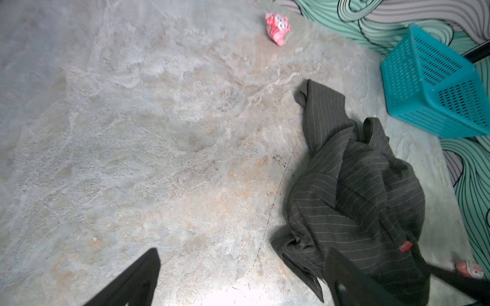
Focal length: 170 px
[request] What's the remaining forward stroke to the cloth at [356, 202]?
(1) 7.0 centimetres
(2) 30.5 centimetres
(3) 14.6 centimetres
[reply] (3) 14.6 centimetres
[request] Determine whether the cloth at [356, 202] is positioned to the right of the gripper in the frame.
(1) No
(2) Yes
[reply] (2) Yes
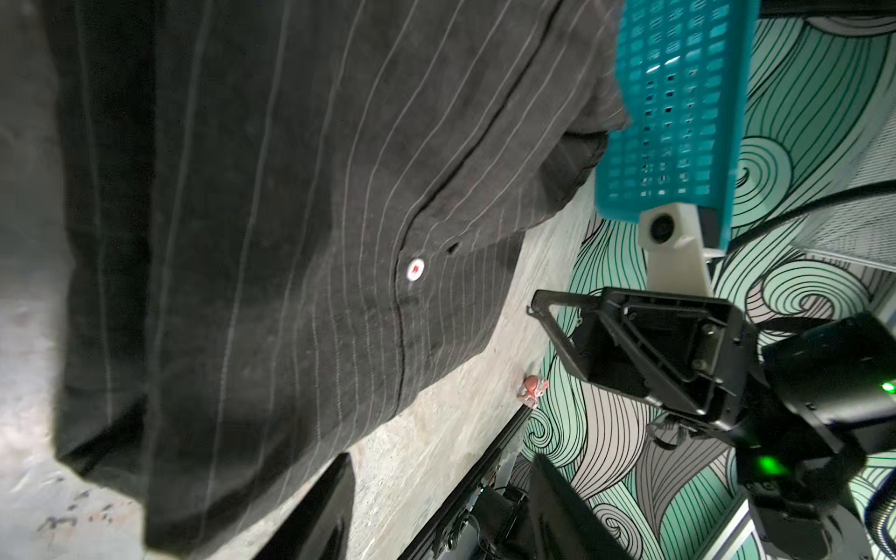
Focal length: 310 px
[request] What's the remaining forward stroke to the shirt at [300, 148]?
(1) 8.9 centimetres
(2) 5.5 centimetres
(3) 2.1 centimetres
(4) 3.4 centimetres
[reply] (3) 2.1 centimetres
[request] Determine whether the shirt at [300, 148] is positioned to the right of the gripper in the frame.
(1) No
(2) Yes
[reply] (1) No
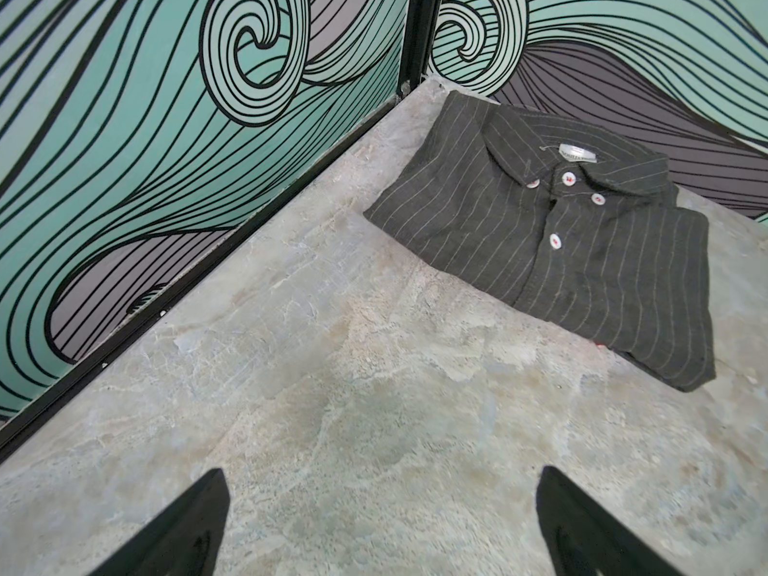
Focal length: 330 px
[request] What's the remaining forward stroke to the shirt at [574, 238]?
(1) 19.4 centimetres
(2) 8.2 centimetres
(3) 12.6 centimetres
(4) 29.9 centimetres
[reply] (1) 19.4 centimetres
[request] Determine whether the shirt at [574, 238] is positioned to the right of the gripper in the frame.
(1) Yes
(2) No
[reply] (1) Yes
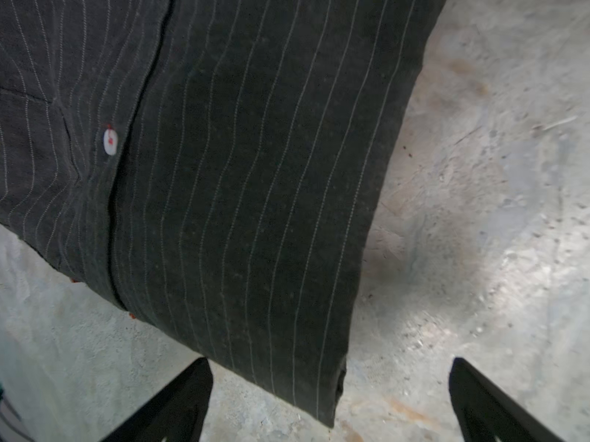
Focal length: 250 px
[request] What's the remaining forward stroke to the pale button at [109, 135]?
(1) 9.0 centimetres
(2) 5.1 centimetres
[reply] (1) 9.0 centimetres
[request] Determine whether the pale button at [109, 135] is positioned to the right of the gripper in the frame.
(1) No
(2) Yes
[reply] (1) No
